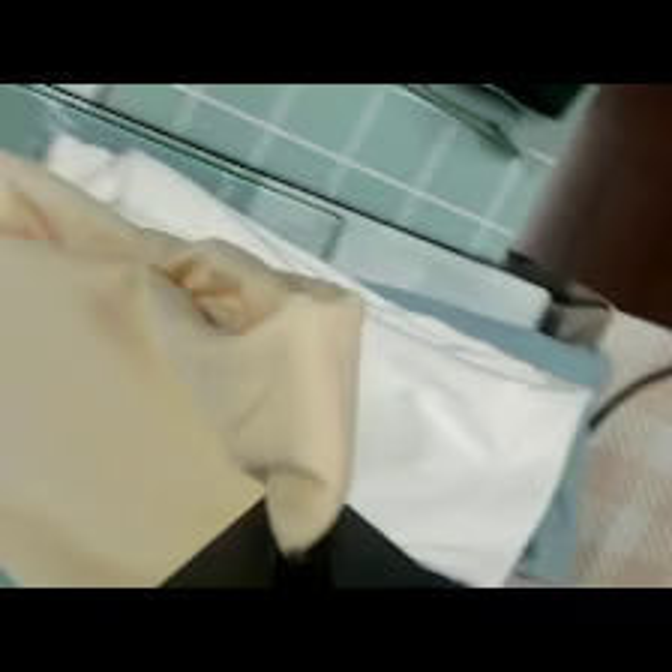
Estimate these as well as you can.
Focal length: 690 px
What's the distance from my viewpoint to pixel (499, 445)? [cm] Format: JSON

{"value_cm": 48}

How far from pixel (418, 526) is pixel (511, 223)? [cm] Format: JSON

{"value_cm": 22}

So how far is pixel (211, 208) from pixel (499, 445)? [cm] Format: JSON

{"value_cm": 26}

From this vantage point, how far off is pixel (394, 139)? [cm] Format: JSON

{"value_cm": 45}

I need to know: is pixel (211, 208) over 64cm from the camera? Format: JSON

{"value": false}

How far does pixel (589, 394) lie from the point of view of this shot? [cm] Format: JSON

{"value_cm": 49}

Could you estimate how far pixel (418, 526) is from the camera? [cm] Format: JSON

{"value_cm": 49}

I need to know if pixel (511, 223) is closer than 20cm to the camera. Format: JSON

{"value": false}

